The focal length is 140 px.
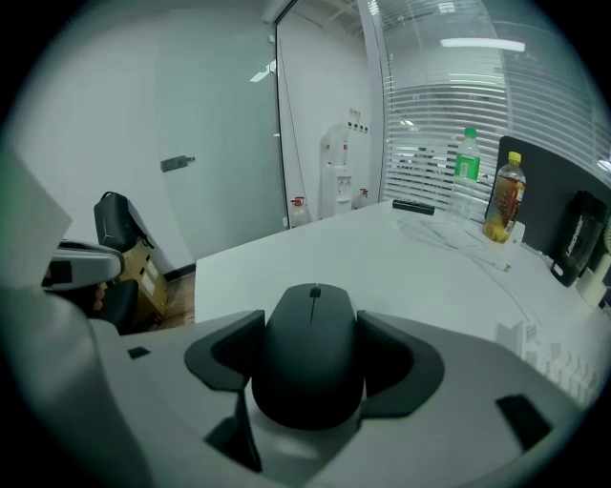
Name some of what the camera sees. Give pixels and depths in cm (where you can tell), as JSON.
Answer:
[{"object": "keyboard", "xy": [547, 359]}, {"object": "mouse", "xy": [310, 376], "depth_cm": 6.4}]

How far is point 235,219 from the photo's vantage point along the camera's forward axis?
1062 millimetres

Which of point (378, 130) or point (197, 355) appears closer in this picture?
point (197, 355)

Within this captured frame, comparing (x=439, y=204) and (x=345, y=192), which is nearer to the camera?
(x=439, y=204)

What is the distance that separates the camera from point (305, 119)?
1295 millimetres

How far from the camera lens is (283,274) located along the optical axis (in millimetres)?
163

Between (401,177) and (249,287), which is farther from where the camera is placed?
(401,177)

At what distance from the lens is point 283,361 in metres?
0.074

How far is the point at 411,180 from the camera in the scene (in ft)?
1.380

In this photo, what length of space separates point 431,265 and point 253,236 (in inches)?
49.51

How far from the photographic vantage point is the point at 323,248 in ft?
0.682

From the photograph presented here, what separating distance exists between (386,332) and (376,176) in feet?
1.864

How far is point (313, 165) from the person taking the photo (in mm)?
1598

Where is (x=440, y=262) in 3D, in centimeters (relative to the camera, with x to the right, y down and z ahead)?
(18.2, 2.8, 15.8)

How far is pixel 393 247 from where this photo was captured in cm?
19.9

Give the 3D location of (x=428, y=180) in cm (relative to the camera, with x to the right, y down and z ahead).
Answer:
(39.2, -20.4, 37.4)

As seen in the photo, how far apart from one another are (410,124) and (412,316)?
1.931 ft
